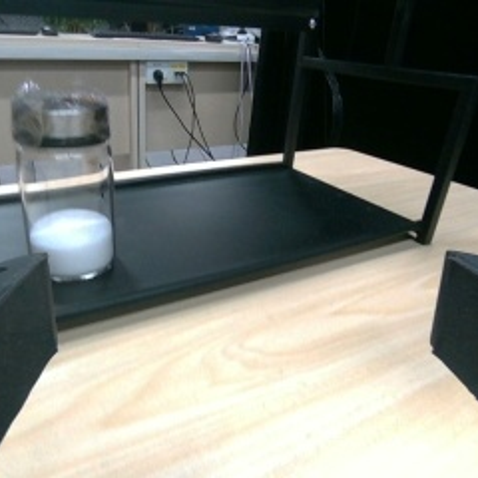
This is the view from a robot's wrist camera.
Estimate how far from the lens the jar at <60, 120> is. Reply in plain English. The depth is 23.4 cm.
From this photo, how wide is the jar at <60, 120>? Reply in plain English. That'd be about 5.3 cm.
how long the jar at <60, 120> is? Reply in plain English. I make the jar at <60, 120> about 11.3 cm.
